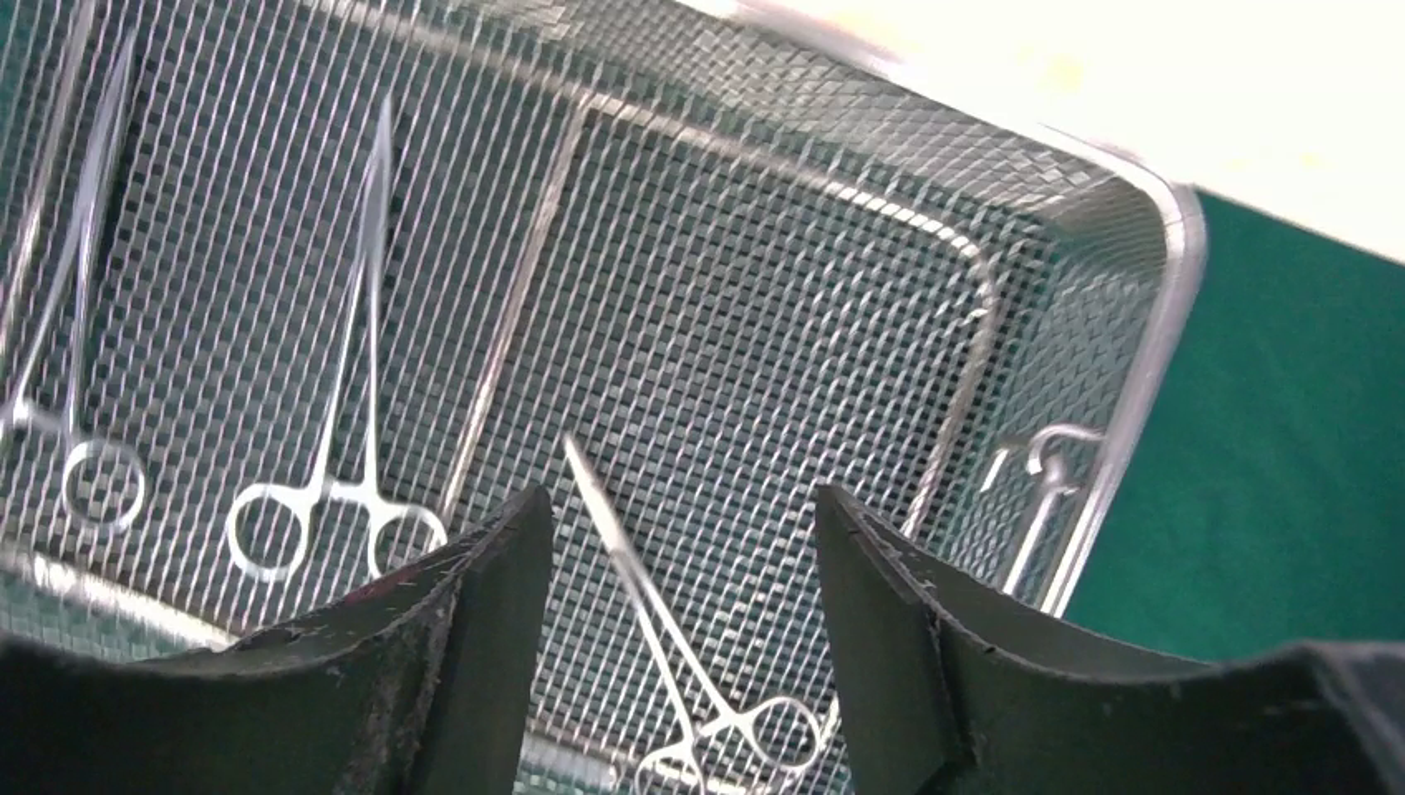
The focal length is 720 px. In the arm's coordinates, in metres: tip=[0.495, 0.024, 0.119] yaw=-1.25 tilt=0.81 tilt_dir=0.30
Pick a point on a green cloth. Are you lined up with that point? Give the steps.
Green cloth: pixel (1246, 558)
Spot straight below the gripper: (683, 447)
Gap right in the picture ≈ 0.200 m
Gap up in the picture ≈ -0.041 m
Picture right, in the arm's axes = (cos(yaw), sin(yaw)) = (cos(-1.25), sin(-1.25)) = (0.315, -0.949)
Picture up, in the arm's axes = (-sin(yaw), cos(yaw)) = (0.949, 0.315)
Move = gap right × picture right + gap up × picture up = 0.200 × (0.315, -0.949) + (-0.041) × (0.949, 0.315) = (0.024, -0.203) m
Goal = tip + move = (0.495, 0.024) + (0.024, -0.203) = (0.519, -0.179) m
Distance to move = √(0.024² + (-0.203)²) = 0.204 m
Lined up (within 0.02 m)? 0.204 ≥ 0.02, so no
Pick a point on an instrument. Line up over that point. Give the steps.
Instrument: pixel (90, 448)
Spot straight below the gripper: (683, 447)
Gap right in the picture ≈ -0.198 m
Gap up in the picture ≈ -0.001 m
Picture right, in the arm's axes = (cos(yaw), sin(yaw)) = (cos(-1.25), sin(-1.25)) = (0.315, -0.949)
Picture up, in the arm's axes = (-sin(yaw), cos(yaw)) = (0.949, 0.315)
Move = gap right × picture right + gap up × picture up = -0.198 × (0.315, -0.949) + (-0.001) × (0.949, 0.315) = (-0.063, 0.188) m
Goal = tip + move = (0.495, 0.024) + (-0.063, 0.188) = (0.432, 0.212) m
Distance to move = √((-0.063)² + 0.188²) = 0.198 m
Lined up already (within 0.02 m)? 0.198 ≥ 0.02, so no
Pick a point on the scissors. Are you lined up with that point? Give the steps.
Scissors: pixel (323, 489)
Spot straight below the gripper: (683, 447)
Gap right in the picture ≈ -0.121 m
Gap up in the picture ≈ -0.015 m
Picture right, in the arm's axes = (cos(yaw), sin(yaw)) = (cos(-1.25), sin(-1.25)) = (0.315, -0.949)
Picture up, in the arm's axes = (-sin(yaw), cos(yaw)) = (0.949, 0.315)
Move = gap right × picture right + gap up × picture up = -0.121 × (0.315, -0.949) + (-0.015) × (0.949, 0.315) = (-0.052, 0.110) m
Goal = tip + move = (0.495, 0.024) + (-0.052, 0.110) = (0.443, 0.134) m
Distance to move = √((-0.052)² + 0.110²) = 0.122 m
Lined up (within 0.02 m)? 0.122 ≥ 0.02, so no
